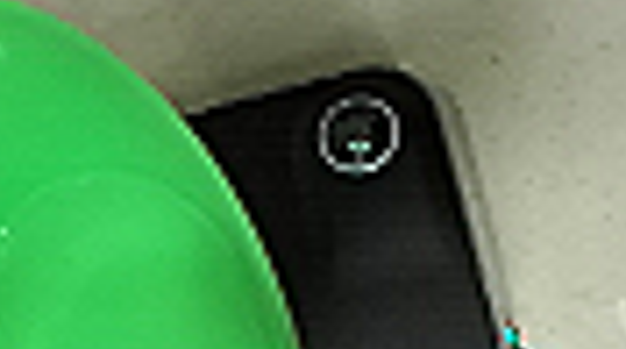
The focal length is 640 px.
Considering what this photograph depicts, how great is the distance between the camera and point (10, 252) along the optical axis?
189mm

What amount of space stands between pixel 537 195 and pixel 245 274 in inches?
24.68

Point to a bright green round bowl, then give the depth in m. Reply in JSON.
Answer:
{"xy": [10, 281], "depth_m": 0.188}

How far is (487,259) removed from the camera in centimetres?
45.7

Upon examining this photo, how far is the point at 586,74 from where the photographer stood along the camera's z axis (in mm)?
732

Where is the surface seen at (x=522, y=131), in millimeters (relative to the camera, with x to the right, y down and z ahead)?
(216, -43, 735)

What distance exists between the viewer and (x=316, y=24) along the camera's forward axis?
0.79 meters

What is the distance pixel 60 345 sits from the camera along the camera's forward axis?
18.2 cm

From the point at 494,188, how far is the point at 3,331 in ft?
2.03

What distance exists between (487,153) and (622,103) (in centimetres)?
13.4

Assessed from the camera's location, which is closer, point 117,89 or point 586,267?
point 117,89

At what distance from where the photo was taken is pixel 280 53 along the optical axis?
2.602ft

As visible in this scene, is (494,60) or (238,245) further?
(494,60)

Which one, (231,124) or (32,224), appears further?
(231,124)

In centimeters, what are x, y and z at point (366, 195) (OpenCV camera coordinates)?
(3.5, 1.5, 45.5)

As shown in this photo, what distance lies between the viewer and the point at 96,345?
0.18 m

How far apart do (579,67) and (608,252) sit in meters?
0.19

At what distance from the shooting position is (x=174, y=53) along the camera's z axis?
0.82 meters
